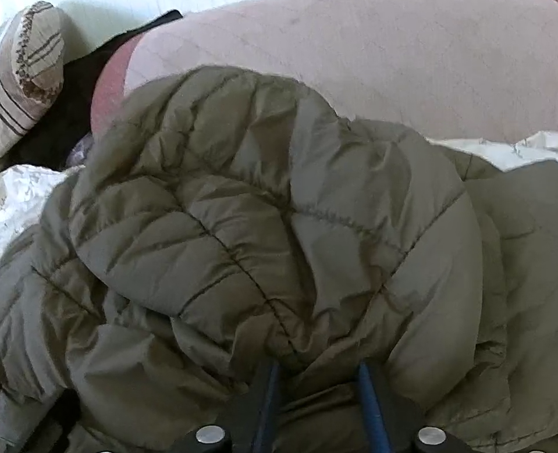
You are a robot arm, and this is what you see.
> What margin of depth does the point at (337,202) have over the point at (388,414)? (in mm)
73 mm.
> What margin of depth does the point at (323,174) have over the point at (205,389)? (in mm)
44 mm.
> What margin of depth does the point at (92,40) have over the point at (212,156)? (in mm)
448 mm.
